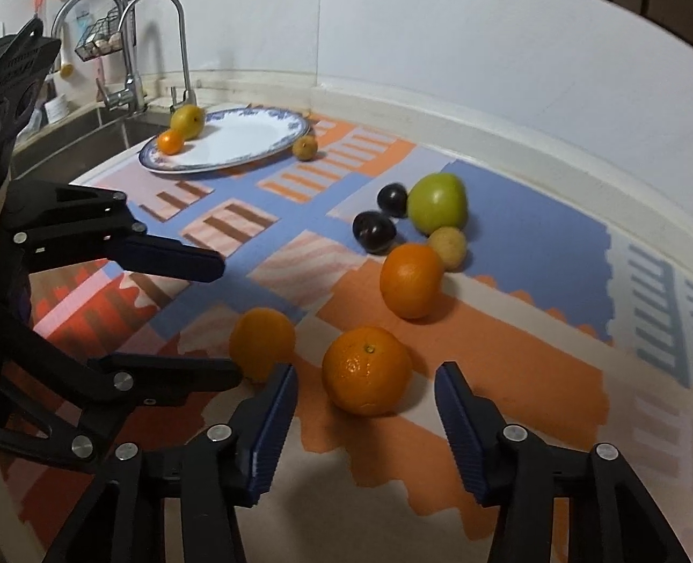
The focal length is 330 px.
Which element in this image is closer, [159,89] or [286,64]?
[286,64]

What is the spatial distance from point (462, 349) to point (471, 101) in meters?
0.309

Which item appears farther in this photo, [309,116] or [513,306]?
[309,116]

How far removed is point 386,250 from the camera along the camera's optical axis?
0.761 feet

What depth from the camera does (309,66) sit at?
422 mm

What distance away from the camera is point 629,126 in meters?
0.228

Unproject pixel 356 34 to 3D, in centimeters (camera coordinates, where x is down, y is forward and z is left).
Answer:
(-32.9, 35.1, -0.7)

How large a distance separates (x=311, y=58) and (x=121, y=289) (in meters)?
0.412

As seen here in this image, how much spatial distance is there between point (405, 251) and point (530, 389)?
10.4 cm

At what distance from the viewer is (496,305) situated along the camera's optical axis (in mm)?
199

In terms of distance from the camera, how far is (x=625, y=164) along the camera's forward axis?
256 millimetres

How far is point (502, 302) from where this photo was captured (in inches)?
7.91

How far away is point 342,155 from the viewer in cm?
34.4

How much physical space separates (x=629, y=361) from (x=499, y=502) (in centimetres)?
18.9

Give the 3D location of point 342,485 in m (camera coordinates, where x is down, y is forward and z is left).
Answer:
(0.088, 0.123, 0.003)

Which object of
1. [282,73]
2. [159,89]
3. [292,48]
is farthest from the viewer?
[159,89]

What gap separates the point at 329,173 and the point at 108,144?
1.600 ft

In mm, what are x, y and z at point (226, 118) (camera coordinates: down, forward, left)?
(-241, 427, 181)

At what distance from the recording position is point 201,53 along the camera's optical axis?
20.26 inches

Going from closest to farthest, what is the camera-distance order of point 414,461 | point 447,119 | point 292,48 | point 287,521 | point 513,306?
point 287,521
point 414,461
point 513,306
point 447,119
point 292,48

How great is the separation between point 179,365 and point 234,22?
60.0 cm

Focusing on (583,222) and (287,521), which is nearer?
(287,521)

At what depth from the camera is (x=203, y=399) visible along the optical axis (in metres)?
0.149
